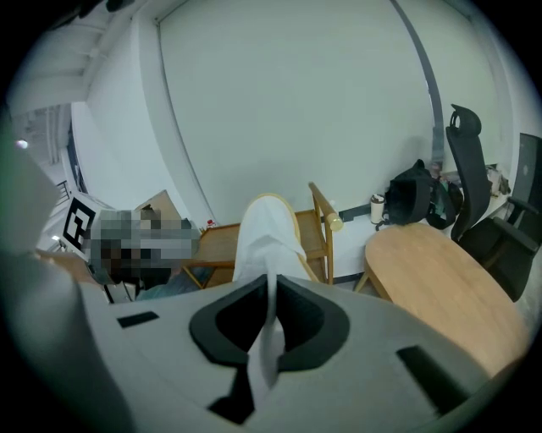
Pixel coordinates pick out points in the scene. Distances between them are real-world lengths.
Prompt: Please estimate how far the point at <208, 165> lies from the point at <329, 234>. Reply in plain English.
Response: The distance of the point at <208, 165> from the point at <329, 234> is about 769 millimeters.

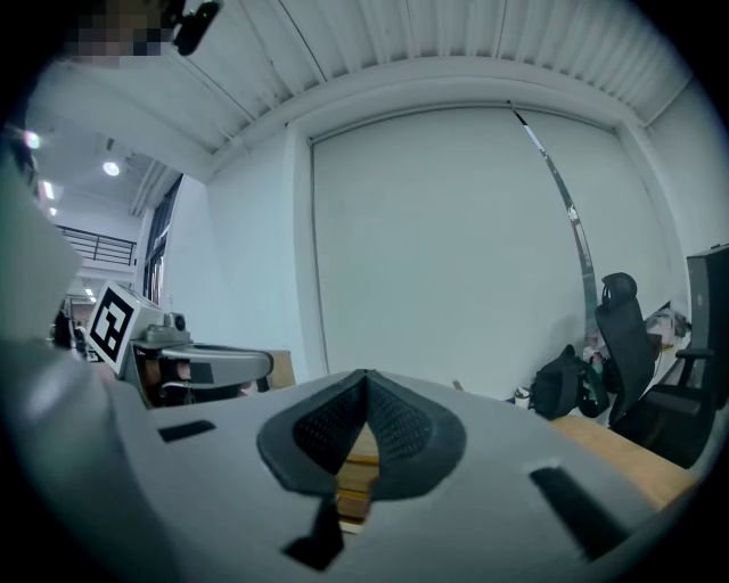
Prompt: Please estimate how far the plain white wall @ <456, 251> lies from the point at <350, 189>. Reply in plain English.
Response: The distance of the plain white wall @ <456, 251> from the point at <350, 189> is about 773 millimeters.

